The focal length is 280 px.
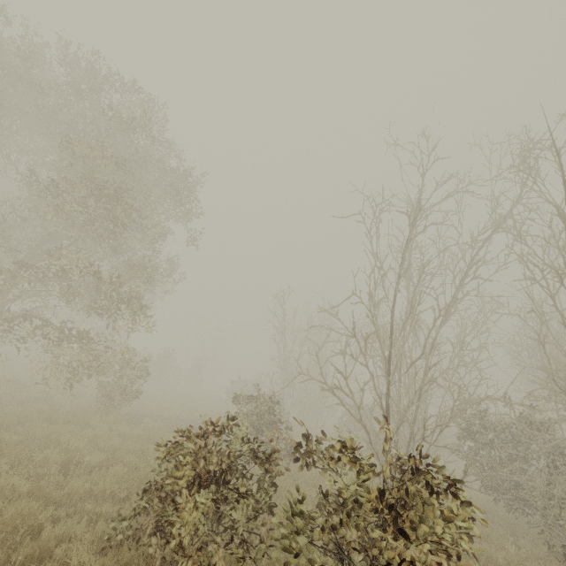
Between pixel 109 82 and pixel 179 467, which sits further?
pixel 109 82

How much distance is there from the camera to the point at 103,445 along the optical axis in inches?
321

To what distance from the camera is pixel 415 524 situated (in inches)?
124

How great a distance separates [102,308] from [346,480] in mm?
10939

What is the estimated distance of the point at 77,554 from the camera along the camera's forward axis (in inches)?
159

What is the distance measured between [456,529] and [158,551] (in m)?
3.59

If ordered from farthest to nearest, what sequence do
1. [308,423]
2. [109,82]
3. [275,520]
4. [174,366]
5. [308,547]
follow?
1. [174,366]
2. [308,423]
3. [109,82]
4. [275,520]
5. [308,547]

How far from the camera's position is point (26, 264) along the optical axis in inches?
374

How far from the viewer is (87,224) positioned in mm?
9727

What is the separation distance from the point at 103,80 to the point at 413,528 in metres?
17.6

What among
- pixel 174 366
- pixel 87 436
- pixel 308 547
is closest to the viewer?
pixel 308 547

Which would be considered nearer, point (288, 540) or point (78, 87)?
point (288, 540)

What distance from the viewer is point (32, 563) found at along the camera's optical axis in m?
3.73

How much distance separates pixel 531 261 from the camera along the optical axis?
7.11 meters

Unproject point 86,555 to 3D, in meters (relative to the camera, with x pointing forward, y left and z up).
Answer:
(3.74, 2.60, -3.60)

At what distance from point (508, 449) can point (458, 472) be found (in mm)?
9585

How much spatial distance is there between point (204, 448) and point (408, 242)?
21.7 ft

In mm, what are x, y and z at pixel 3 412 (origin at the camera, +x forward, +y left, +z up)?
(8820, 8696, -4038)

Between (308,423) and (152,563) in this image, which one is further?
(308,423)

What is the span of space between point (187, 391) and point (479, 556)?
1046 inches

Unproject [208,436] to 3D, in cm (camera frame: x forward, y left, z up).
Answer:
(404, 107, -219)

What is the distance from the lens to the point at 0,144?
12336 mm

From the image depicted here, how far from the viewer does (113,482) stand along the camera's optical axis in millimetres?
5812
